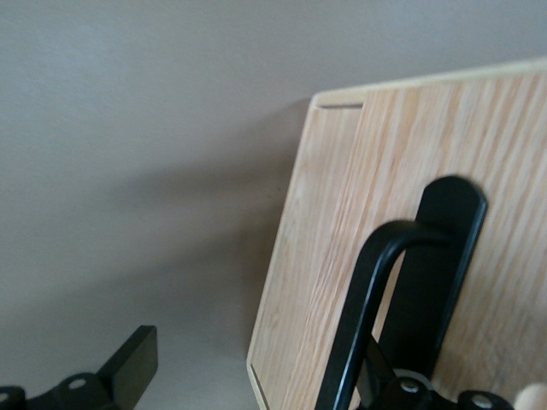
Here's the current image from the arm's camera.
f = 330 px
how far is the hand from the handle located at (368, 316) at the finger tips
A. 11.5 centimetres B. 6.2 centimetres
B.
